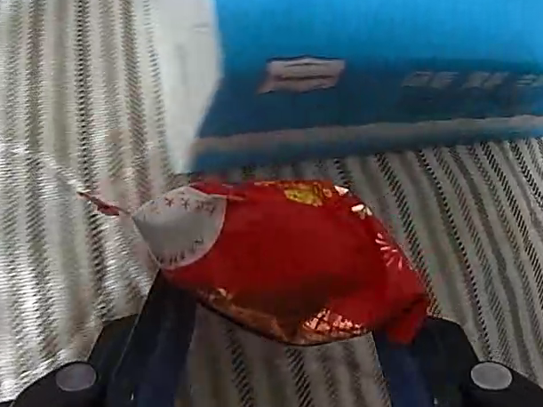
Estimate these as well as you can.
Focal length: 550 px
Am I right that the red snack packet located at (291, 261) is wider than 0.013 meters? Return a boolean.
true
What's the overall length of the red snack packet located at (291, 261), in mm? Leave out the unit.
44
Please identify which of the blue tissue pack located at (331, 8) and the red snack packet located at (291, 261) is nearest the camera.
red snack packet
